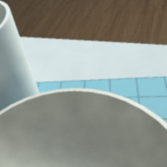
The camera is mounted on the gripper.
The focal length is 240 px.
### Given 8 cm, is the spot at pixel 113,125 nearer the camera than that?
no

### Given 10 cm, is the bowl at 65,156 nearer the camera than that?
no

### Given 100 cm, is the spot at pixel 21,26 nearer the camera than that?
no

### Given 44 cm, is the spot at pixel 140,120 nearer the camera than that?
yes

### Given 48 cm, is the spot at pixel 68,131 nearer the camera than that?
yes

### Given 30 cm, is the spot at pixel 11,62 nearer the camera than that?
yes

